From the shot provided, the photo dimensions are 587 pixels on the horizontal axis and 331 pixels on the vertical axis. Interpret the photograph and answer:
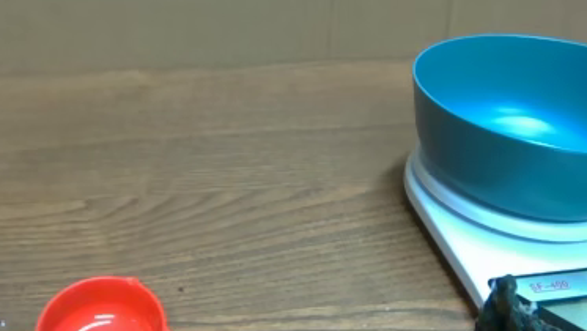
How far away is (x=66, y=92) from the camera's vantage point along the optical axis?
0.533m

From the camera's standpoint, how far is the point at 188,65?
0.594m

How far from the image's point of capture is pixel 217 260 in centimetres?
33.7

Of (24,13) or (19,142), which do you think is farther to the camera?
(24,13)

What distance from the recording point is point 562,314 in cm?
29.2

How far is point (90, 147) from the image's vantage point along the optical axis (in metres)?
0.442

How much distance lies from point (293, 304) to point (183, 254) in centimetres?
8.2

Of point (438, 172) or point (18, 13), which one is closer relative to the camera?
point (438, 172)

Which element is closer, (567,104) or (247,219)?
(247,219)

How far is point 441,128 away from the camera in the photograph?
31.7cm

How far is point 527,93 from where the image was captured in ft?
1.347

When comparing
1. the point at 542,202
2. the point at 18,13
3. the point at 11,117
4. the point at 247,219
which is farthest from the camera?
the point at 18,13

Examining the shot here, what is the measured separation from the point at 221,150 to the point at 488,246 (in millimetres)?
227

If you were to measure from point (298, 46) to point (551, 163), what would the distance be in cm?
37.6

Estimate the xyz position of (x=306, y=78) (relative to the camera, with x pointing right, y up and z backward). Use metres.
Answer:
(0.013, 0.098, -0.576)

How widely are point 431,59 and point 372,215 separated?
0.394 feet

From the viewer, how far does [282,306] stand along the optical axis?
309 mm

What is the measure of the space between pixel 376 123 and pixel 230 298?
0.247m

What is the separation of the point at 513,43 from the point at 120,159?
0.330 m

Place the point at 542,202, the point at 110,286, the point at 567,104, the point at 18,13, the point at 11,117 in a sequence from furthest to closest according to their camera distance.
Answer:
1. the point at 18,13
2. the point at 11,117
3. the point at 567,104
4. the point at 542,202
5. the point at 110,286

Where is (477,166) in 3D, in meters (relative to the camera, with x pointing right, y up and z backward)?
(0.105, 0.000, -0.308)

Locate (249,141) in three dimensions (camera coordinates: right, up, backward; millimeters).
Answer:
(-41, 22, -462)

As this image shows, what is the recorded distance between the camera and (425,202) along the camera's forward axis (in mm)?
362
